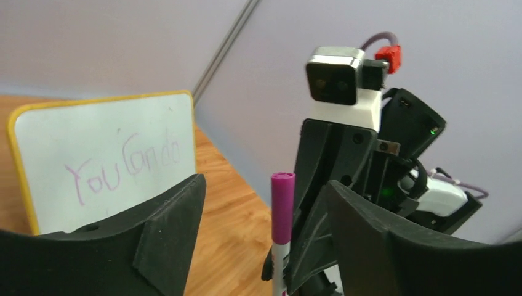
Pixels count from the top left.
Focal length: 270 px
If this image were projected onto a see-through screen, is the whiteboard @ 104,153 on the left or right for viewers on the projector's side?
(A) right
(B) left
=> (B) left
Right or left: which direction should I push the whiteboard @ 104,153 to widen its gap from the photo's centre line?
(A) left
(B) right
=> (A) left
